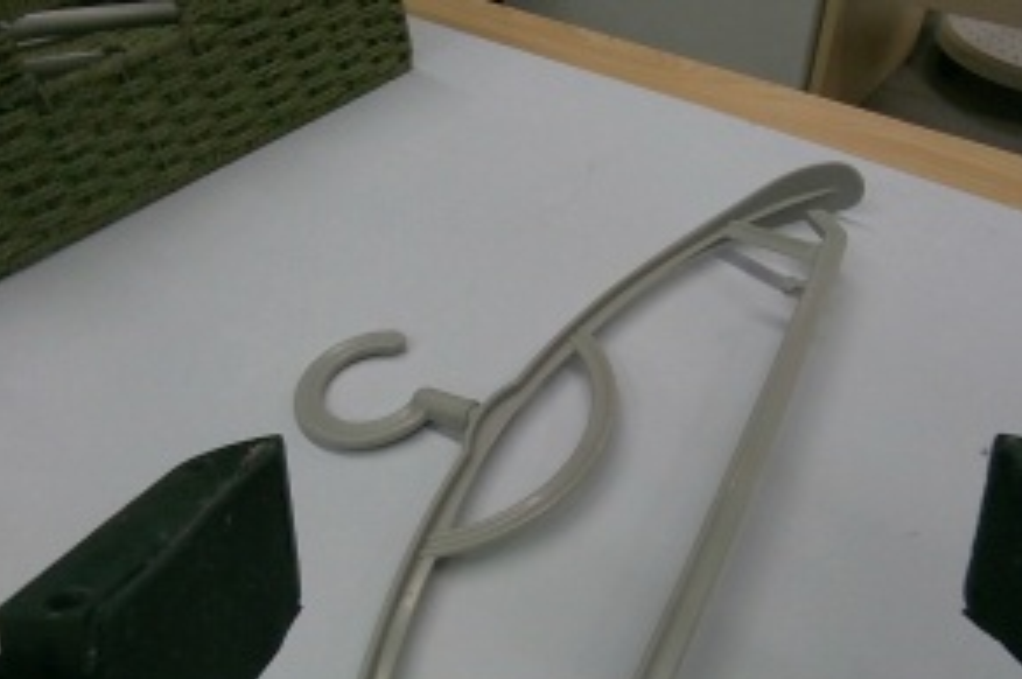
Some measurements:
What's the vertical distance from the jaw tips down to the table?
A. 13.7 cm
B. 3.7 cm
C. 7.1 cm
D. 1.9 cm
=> A. 13.7 cm
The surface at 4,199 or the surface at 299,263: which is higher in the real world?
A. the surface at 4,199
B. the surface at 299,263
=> A. the surface at 4,199
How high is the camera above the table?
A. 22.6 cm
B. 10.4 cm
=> A. 22.6 cm
